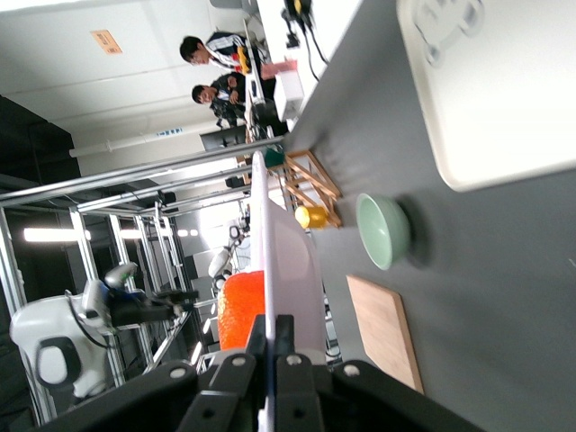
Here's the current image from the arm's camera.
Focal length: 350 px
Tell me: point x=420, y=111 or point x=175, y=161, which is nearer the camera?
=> point x=420, y=111
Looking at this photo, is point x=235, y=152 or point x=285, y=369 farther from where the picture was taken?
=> point x=235, y=152
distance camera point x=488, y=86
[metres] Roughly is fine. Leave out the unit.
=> 0.35
